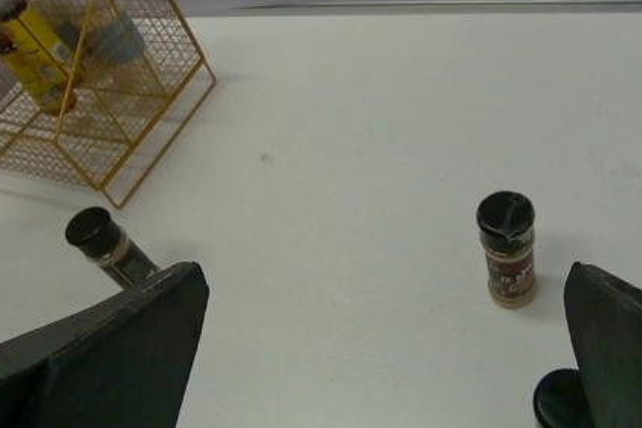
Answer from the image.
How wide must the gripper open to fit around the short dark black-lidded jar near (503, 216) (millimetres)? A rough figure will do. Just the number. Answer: 34
